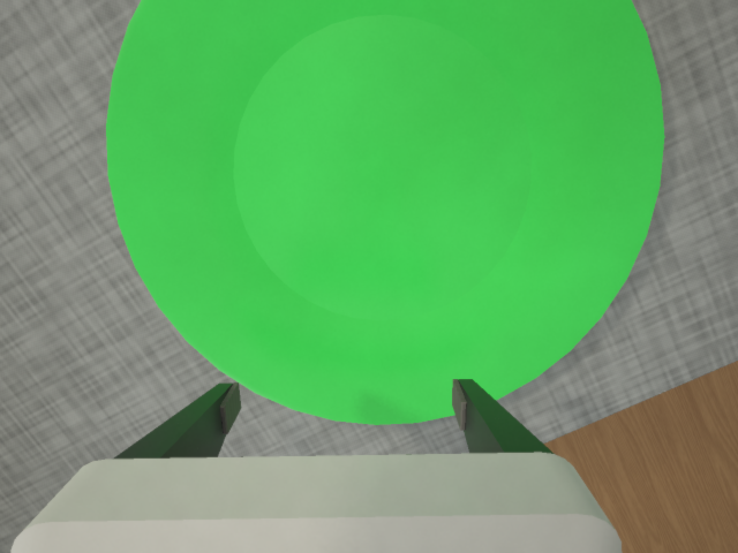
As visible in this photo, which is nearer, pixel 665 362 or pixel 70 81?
pixel 70 81

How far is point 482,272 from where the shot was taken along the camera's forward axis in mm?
209

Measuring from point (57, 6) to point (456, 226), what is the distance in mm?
196

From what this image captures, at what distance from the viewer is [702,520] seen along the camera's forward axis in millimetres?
1362

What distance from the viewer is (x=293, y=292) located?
21.3cm

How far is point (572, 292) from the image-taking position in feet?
0.660

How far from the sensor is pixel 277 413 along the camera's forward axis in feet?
0.770

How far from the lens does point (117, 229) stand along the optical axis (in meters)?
0.211

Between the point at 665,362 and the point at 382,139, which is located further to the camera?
the point at 665,362

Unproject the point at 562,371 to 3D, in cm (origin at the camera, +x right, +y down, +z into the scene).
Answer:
(9.9, 4.9, 22.6)

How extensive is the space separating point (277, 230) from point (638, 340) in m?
0.186

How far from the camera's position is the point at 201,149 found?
19.3 centimetres

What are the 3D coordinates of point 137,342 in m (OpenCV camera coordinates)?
(-0.118, 0.034, 0.226)

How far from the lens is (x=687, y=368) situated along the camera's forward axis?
0.224 metres

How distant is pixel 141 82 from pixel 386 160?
0.106 m

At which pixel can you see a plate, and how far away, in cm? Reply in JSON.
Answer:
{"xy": [384, 188], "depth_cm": 20.0}

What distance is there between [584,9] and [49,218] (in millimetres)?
251

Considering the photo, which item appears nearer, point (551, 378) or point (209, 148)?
point (209, 148)
